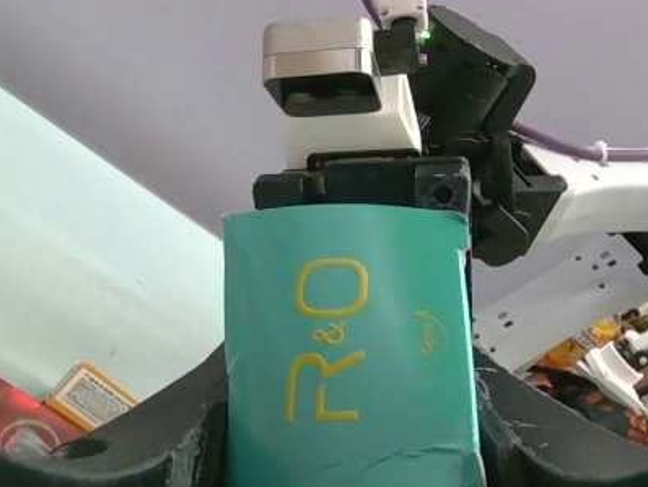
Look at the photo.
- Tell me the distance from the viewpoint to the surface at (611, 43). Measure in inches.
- It's about 29.3 in away.
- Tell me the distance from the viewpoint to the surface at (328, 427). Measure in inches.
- It's about 3.4 in away.
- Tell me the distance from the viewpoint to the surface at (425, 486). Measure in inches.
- It's about 3.3 in away.
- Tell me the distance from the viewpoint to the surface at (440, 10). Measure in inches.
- It's about 12.6 in away.
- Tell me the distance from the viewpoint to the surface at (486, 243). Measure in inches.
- It's about 14.7 in away.
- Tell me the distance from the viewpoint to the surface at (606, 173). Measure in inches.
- It's about 17.0 in away.
